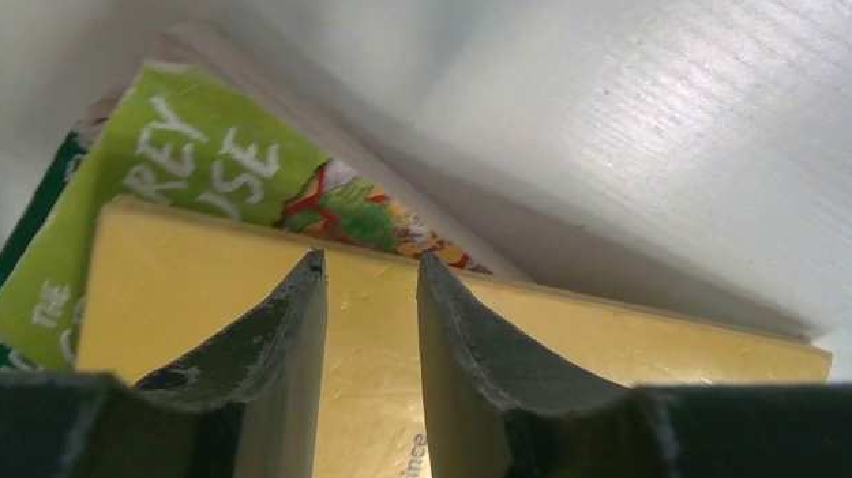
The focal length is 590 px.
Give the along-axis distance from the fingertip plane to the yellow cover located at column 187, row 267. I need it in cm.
0.6
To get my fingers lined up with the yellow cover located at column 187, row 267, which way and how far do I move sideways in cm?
left: 5.2
